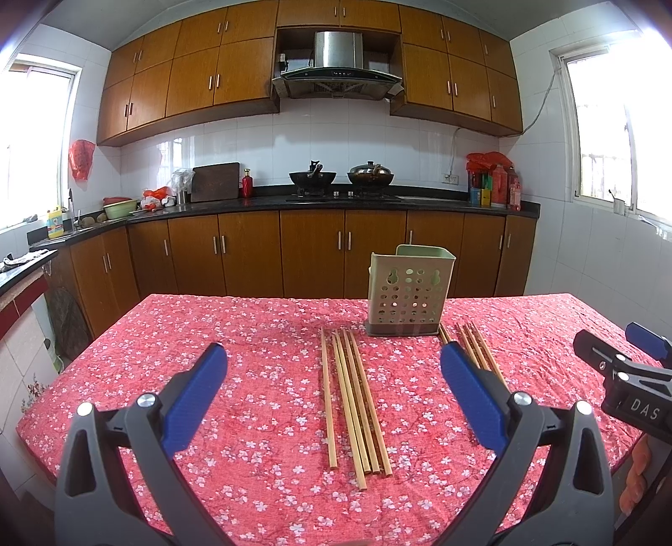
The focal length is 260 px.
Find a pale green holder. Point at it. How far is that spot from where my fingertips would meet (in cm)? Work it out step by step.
Where the fingertips would meet: at (334, 341), depth ≈ 13.1 cm
Pale green holder: at (410, 292), depth ≈ 37.9 cm
Ahead = object depth - fingertip depth = 37.9 - 13.1 = 24.8 cm
Right of the fingertips ≈ 11.4 cm
Down from the fingertips ≈ -0.7 cm
Total distance = √(ahead² + right² + down²) = √(24.8² + 11.4² + (-0.7)²) = 27.3 cm
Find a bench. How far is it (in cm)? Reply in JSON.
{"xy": [252, 336], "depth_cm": 39.7}
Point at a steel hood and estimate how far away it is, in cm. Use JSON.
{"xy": [338, 63], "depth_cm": 130.7}
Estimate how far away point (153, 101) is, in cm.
119.8
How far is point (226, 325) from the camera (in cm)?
42.3
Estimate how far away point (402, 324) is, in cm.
40.1
